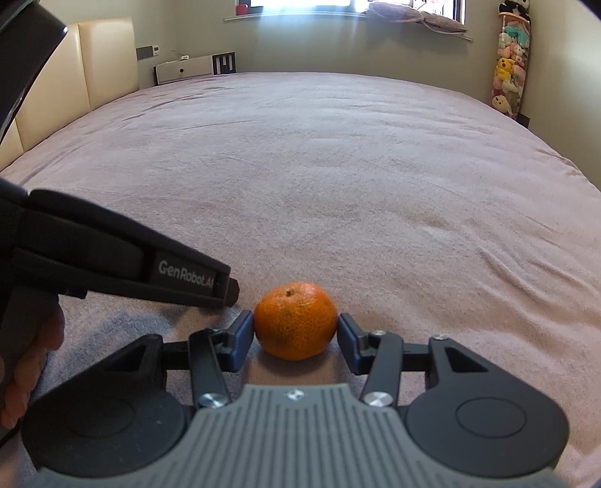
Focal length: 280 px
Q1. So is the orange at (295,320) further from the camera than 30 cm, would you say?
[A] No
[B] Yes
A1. [A] No

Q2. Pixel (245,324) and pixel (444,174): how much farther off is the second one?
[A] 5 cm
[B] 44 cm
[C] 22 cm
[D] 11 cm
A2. [C] 22 cm

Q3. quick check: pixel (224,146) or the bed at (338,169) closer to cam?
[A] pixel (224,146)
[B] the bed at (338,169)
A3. [B] the bed at (338,169)

